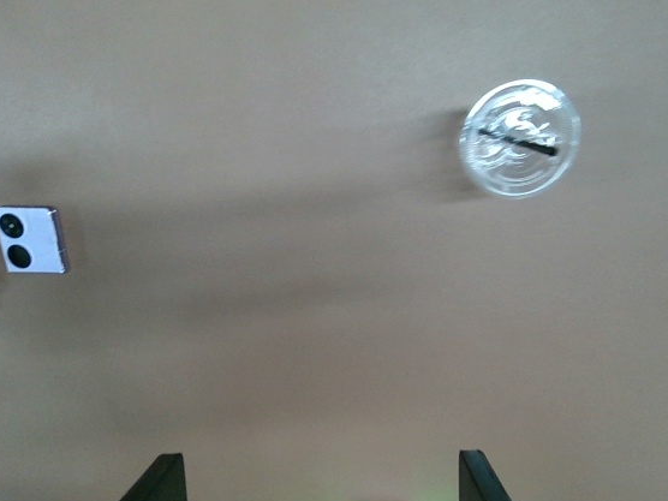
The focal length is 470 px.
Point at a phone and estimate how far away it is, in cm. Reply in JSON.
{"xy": [30, 240], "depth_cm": 58.6}
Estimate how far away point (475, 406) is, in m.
0.649
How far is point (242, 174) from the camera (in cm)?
56.0
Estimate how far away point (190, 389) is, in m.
0.669
